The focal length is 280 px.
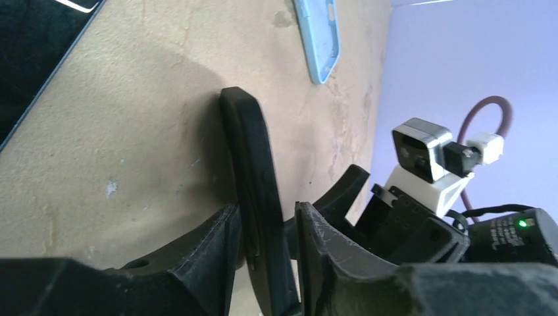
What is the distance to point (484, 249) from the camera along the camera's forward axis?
0.740ft

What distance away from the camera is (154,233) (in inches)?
5.94

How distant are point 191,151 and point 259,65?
95 millimetres

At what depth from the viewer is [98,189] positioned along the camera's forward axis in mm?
122

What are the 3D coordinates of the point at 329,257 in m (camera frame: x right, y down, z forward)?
(0.012, 0.026, 0.076)

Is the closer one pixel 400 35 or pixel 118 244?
pixel 118 244

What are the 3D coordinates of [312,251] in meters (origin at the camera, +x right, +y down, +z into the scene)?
(0.009, 0.028, 0.088)

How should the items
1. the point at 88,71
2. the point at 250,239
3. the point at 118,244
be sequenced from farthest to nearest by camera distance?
the point at 250,239 → the point at 118,244 → the point at 88,71

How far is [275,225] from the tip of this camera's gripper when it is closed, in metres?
0.010

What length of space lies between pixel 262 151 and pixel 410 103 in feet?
2.329

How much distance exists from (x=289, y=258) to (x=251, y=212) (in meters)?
0.039

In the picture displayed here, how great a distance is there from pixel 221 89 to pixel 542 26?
814 millimetres

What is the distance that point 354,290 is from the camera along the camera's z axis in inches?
1.78

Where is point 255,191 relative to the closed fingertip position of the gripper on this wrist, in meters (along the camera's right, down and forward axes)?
(-0.006, -0.010, -0.007)

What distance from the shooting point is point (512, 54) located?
650mm

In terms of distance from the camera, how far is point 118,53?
123 millimetres

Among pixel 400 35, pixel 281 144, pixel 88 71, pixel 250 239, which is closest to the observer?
pixel 88 71

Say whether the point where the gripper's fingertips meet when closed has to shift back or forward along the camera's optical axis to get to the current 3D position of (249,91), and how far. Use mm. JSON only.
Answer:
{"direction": "forward", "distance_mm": 66}

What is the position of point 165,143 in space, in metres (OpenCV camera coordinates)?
(-0.063, -0.009, 0.151)

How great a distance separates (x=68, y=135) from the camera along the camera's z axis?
0.109 meters

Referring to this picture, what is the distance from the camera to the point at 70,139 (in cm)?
11.0

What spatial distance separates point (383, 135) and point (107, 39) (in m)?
0.733

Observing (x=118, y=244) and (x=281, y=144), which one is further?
(x=281, y=144)

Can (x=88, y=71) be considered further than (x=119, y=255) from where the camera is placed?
No

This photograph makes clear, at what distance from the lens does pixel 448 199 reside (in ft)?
0.702

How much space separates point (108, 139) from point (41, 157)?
0.026m

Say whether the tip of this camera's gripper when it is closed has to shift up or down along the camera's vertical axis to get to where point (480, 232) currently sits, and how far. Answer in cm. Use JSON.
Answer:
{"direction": "down", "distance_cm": 3.5}
